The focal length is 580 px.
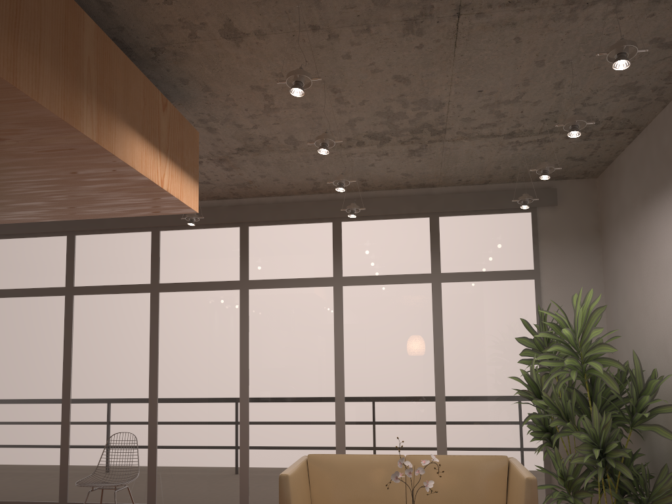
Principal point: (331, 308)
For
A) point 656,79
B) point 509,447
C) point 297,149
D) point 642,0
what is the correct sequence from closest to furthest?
point 642,0 → point 656,79 → point 297,149 → point 509,447

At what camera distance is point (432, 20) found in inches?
122

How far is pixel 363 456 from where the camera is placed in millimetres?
4701

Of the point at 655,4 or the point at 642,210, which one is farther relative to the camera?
the point at 642,210

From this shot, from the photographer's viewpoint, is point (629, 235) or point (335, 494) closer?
point (335, 494)

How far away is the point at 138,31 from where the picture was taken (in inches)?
125

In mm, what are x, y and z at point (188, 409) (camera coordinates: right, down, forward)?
(-1541, 1081, 6205)

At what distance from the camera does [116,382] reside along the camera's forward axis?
6354 mm

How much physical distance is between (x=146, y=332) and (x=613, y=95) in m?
4.94

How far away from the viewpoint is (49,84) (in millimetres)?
2380

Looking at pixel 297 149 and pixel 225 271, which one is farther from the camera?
pixel 225 271

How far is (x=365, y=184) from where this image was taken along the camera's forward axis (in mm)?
5899

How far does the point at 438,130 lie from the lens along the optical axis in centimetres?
457

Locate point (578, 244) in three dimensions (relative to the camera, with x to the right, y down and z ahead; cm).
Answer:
(246, -64, 578)

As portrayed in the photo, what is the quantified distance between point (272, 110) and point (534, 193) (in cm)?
300

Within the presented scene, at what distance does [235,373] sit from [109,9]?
3.90 metres

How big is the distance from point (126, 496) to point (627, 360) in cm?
518

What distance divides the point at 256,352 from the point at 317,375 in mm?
698

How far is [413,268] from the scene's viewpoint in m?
6.00

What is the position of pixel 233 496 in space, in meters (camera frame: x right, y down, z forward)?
(-1.03, 1.96, 6.04)

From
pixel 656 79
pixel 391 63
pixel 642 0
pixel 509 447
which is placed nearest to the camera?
pixel 642 0

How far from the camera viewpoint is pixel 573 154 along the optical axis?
5147 mm

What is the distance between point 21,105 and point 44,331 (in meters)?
4.79
